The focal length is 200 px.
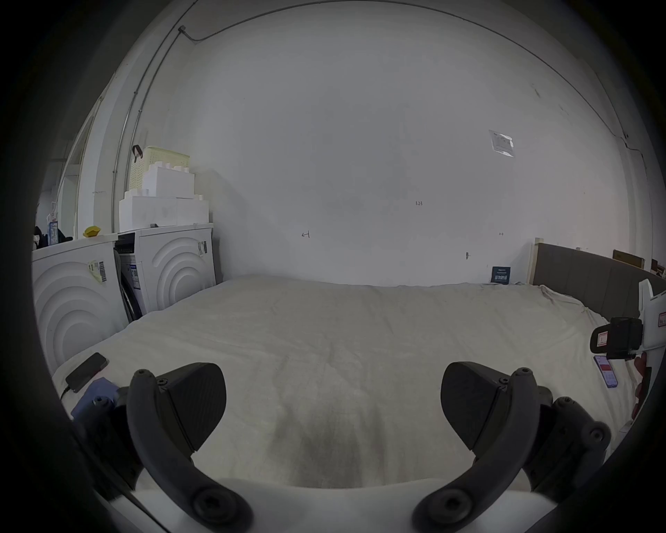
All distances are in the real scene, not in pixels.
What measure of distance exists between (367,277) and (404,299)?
1.065ft

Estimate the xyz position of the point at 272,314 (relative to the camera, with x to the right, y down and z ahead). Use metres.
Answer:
(-0.213, 0.162, 0.651)

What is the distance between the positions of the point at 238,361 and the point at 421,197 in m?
1.122

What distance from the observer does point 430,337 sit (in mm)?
507

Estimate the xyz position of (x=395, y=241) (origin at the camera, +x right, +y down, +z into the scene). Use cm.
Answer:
(34.8, -14.6, 106.3)

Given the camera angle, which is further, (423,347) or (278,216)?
(278,216)

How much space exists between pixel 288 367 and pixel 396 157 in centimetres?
111.6

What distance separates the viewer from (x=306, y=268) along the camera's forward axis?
115.6 cm

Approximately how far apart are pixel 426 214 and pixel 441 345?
78.6cm

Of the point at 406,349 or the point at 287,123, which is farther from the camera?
the point at 287,123

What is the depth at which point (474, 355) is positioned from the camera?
1.300 ft

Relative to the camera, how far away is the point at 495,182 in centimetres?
90.2

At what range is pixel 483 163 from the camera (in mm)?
890

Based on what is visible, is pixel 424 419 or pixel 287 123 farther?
pixel 287 123

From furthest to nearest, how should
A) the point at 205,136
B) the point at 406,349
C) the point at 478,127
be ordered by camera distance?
1. the point at 205,136
2. the point at 478,127
3. the point at 406,349

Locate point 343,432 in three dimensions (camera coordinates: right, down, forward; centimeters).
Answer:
(1.6, 26.3, 24.2)

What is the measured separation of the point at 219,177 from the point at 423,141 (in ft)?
4.343

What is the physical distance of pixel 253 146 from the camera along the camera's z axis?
1.041 m

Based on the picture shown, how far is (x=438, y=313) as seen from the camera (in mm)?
659

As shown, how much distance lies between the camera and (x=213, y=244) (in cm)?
121.0

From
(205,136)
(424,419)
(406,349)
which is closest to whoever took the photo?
(424,419)

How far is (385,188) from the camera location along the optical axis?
3.323 feet

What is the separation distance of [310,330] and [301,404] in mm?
267
